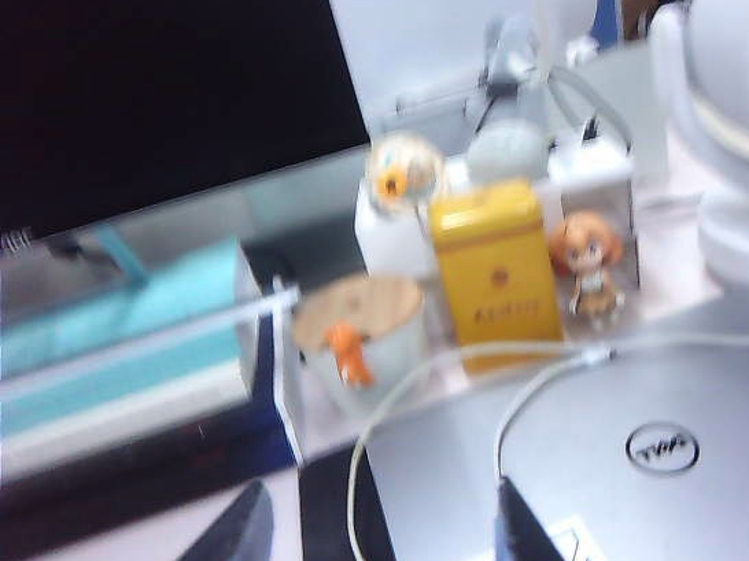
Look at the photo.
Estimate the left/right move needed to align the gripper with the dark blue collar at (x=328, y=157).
not in the image

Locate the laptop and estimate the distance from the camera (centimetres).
(x=645, y=449), 36.7 centimeters

